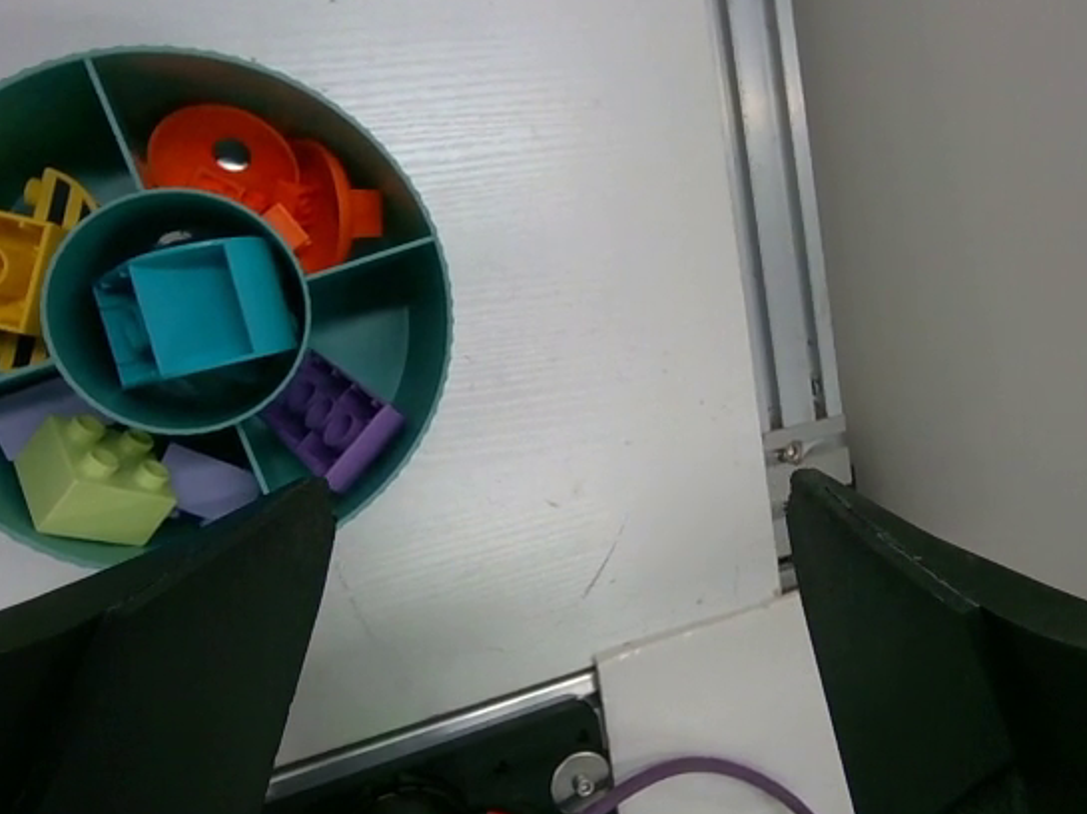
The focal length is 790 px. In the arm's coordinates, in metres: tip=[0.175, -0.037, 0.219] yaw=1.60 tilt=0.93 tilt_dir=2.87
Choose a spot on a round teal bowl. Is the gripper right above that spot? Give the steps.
Round teal bowl: at (78, 116)
Going straight down, the gripper lands at: (405, 431)
Error right in the picture ≈ -0.106 m
Error up in the picture ≈ 0.101 m
Picture right, in the arm's axes = (cos(yaw), sin(yaw)) = (cos(1.60), sin(1.60)) = (-0.029, 1.000)
Picture up, in the arm's axes = (-sin(yaw), cos(yaw)) = (-1.000, -0.029)
Move = error right · picture right + error up · picture up = -0.106 · (-0.029, 1.000) + 0.101 · (-1.000, -0.029) = (-0.098, -0.109) m
Target = tip + move = (0.175, -0.037) + (-0.098, -0.109) = (0.077, -0.146) m
Distance to move = √((-0.098)² + (-0.109)²) = 0.147 m
Lined up (within 0.02 m)? 0.147 ≥ 0.02, so no
